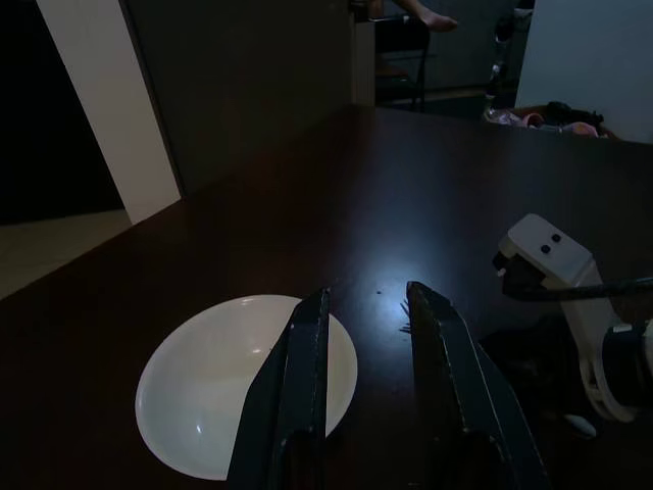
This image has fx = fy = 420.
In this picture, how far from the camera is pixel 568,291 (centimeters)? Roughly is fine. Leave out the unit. 24
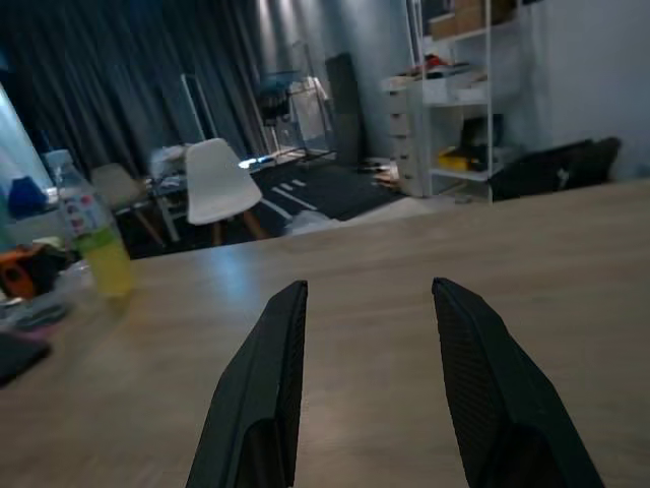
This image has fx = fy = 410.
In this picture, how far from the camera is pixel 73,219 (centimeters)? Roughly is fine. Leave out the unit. 52
